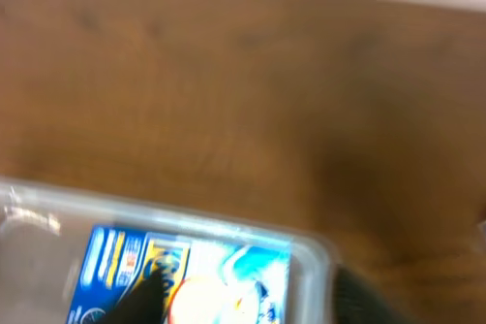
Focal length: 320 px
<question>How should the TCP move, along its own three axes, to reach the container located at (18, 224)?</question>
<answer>22.4 centimeters to the left, 9.8 centimeters down, 17.9 centimeters forward</answer>
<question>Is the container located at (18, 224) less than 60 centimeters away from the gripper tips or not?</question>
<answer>yes</answer>
